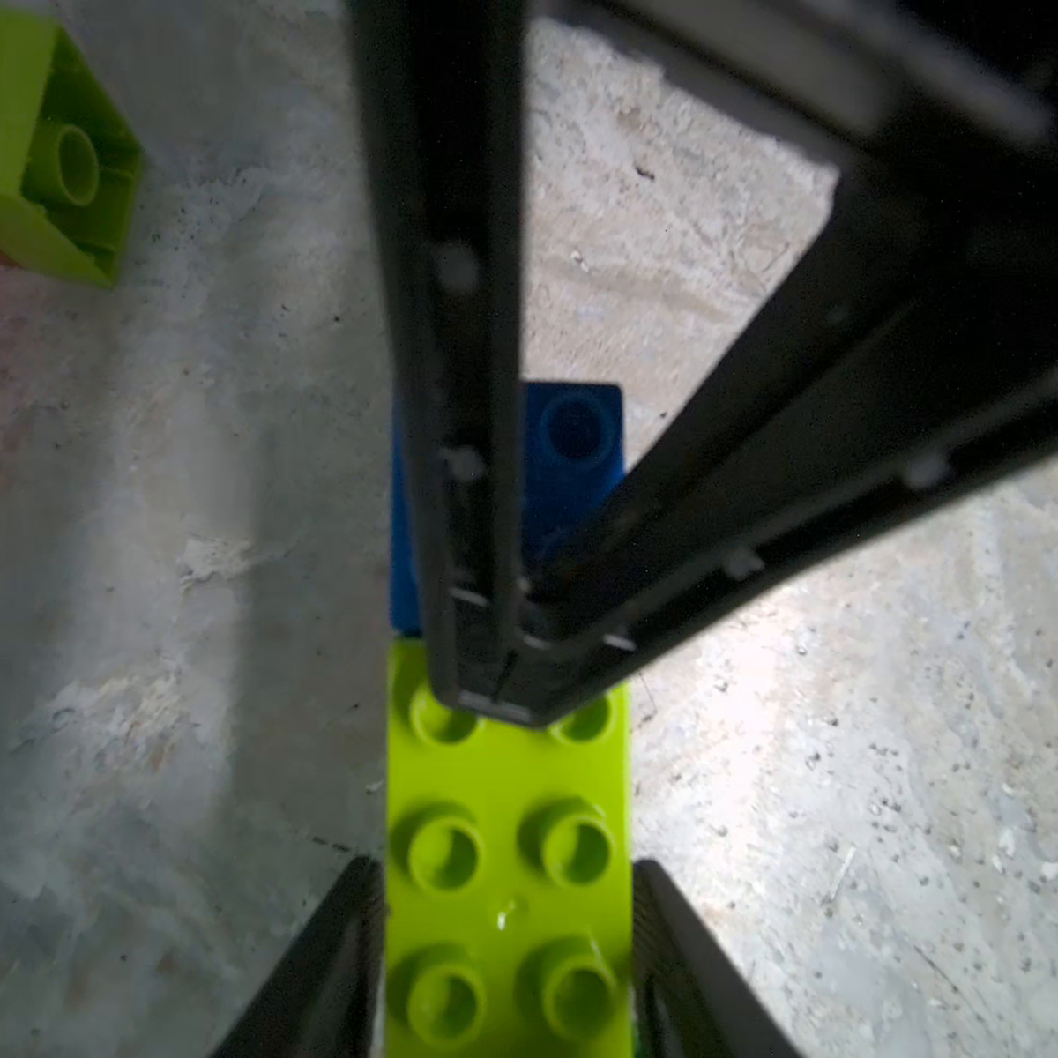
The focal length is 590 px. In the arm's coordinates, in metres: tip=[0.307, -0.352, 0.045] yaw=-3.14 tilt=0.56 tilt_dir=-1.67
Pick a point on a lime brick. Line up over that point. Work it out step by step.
Lime brick: at (510, 908)
Where the gripper would land: (504, 875)
Gap right in the picture ~ -0.001 m
Gap up in the picture ~ 0.004 m
Picture right, in the arm's axes = (cos(yaw), sin(yaw)) = (cos(-3.14), sin(-3.14)) = (-1.000, -0.002)
Picture up, in the arm's axes = (-sin(yaw), cos(yaw)) = (0.002, -1.000)
Move = gap right * picture right + gap up * picture up = -0.001 * (-1.000, -0.002) + 0.004 * (0.002, -1.000) = (0.001, -0.004) m
New position = tip + move = (0.307, -0.352) + (0.001, -0.004) = (0.308, -0.356) m
Length of the move = sqrt(0.001**2 + (-0.004)**2) = 0.004 m
Already lined up (within 0.02 m)? 0.004 < 0.02, so yes
